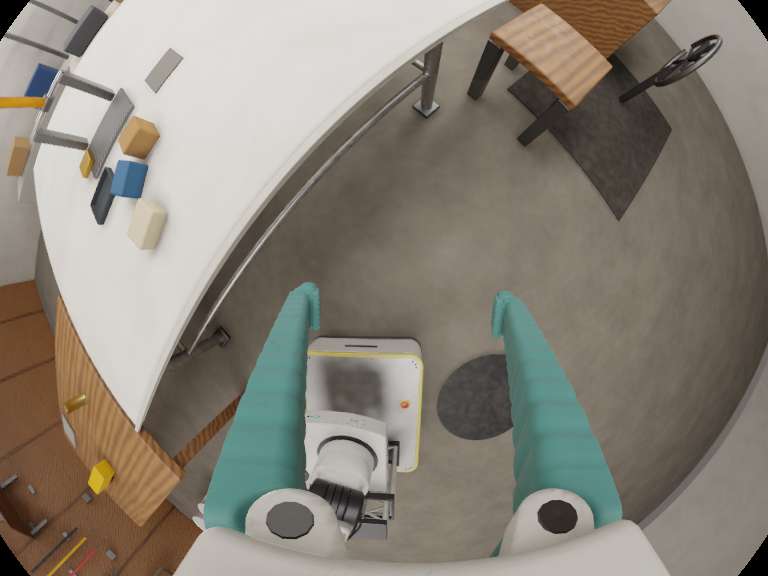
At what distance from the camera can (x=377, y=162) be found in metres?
1.20

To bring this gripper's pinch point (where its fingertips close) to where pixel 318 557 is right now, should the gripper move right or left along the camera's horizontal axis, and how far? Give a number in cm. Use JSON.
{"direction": "left", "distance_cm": 3.4}

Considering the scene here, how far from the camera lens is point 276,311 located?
53.30 inches

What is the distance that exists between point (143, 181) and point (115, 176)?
0.09m

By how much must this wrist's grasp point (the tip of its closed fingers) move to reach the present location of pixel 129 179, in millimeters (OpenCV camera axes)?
(-699, -309, 164)

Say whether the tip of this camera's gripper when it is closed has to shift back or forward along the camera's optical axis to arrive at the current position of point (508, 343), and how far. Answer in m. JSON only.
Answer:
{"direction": "back", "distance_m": 0.111}

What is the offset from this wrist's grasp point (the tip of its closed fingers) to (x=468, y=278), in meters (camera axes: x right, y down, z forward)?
(0.372, -0.066, 0.950)

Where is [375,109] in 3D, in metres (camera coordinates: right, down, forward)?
(-0.042, -0.878, 1.158)

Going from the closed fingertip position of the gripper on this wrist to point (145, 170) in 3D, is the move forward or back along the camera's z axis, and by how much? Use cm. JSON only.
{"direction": "forward", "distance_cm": 20.8}

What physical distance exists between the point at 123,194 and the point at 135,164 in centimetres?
8.6

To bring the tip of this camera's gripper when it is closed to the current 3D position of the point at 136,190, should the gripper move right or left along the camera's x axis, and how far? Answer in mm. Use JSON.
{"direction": "left", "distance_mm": 704}

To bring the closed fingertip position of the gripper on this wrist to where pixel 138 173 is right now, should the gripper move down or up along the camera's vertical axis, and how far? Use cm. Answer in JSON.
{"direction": "up", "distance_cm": 33.2}

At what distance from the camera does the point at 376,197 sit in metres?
1.23

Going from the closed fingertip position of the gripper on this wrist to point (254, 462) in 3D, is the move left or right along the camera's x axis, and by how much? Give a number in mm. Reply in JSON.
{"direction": "left", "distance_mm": 58}

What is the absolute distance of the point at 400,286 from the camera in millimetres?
1283

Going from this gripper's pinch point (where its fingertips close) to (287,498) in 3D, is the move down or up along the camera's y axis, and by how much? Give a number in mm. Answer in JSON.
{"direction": "down", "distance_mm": 21}

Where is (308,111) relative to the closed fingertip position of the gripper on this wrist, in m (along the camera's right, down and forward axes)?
(-0.182, -0.387, 0.173)

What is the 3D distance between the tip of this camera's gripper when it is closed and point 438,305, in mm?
1010

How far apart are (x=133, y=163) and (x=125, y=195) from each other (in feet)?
0.29

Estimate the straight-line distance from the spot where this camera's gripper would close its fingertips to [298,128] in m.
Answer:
0.44
